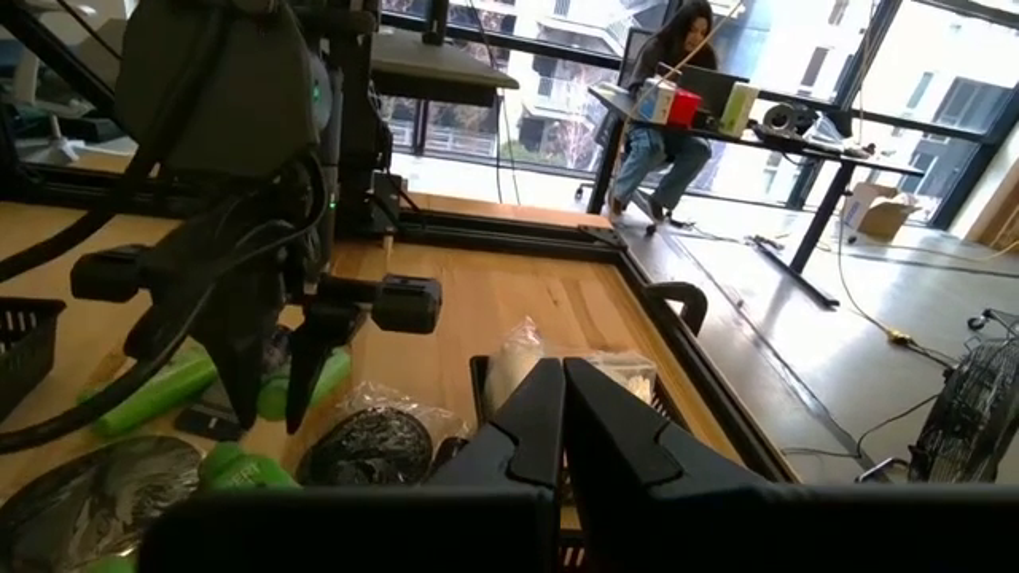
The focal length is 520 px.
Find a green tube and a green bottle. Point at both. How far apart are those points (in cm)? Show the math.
Green tube: pixel (271, 411), depth ≈ 36.5 cm
Green bottle: pixel (231, 470), depth ≈ 30.7 cm
Gap across the image ≈ 2.2 cm
Depth gap = 36.5 - 30.7 = 5.8 cm
Straight-line distance = √(gap across the image² + depth gap²) = √(2.2² + 5.8²) = 6.2 cm
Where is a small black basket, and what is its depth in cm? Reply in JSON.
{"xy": [29, 315], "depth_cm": 35.3}
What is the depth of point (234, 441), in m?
0.35
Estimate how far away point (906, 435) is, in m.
1.90
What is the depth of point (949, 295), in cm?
327.1
